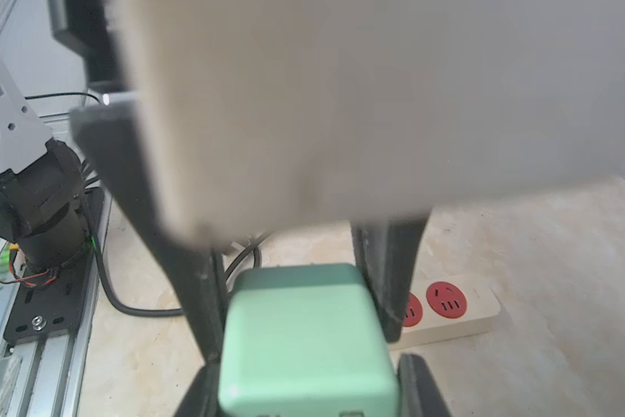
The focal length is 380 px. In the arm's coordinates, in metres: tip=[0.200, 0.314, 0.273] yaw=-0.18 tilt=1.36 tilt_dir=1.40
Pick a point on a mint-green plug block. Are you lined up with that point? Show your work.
Mint-green plug block: pixel (304, 361)
Going straight down, the gripper lands at: (281, 372)
Offset right in the image ≈ 0.005 m
Offset up in the image ≈ -0.003 m
Image right, in the arm's axes = (cos(yaw), sin(yaw)) = (cos(-0.18), sin(-0.18)) = (0.984, -0.179)
Image up, in the arm's axes = (-sin(yaw), cos(yaw)) = (0.179, 0.984)
Move = offset right × image right + offset up × image up = 0.005 × (0.984, -0.179) + (-0.003) × (0.179, 0.984) = (0.004, -0.004) m
New position = tip + move = (0.200, 0.314) + (0.004, -0.004) = (0.204, 0.310) m
Distance to move = √(0.004² + (-0.004)²) = 0.006 m
Lined up (within 0.02 m)? 0.006 < 0.02, so yes
